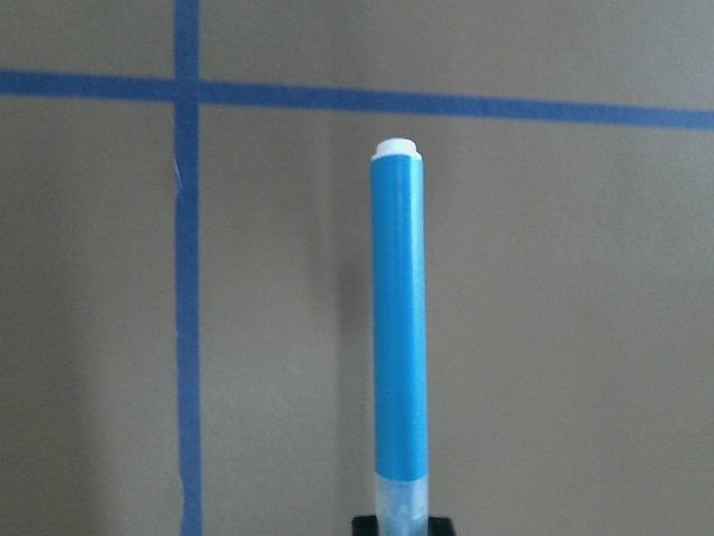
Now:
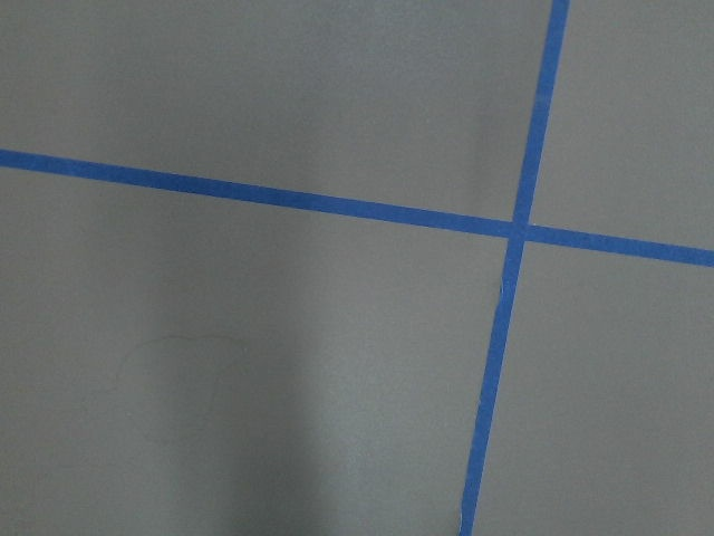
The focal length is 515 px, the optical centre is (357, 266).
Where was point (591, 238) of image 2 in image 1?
[292, 86]
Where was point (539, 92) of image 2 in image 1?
out of view
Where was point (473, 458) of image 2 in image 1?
[189, 411]
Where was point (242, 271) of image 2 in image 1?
out of view
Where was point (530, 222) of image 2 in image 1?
[200, 76]
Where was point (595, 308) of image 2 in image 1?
[315, 184]
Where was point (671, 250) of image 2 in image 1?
[400, 94]
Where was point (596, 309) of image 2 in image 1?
[317, 185]
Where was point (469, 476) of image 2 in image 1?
[188, 435]
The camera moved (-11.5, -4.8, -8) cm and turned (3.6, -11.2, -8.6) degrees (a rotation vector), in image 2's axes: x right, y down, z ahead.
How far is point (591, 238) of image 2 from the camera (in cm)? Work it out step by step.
Same point in image 1: (292, 86)
Lens distortion: small
Without the rotation = (292, 86) rotated by (-3.6, 11.2, 8.6) degrees = (418, 122)
Parallax in x = 418 - 591 = -173 px
Pixels from centre = 418 - 357 = 61 px
Depth = (focal length * move right - pixels from centre * move ahead) / parallax = (515 * (-11.5) - 61 * (-8)) / (-173) = (-5922.5 - (-488)) / (-173) = -5434.5 / (-173) = 31.4 cm
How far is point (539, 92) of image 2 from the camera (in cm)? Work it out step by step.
Same point in image 1: out of view, so can't triangulate
Depth: about 30.2 cm
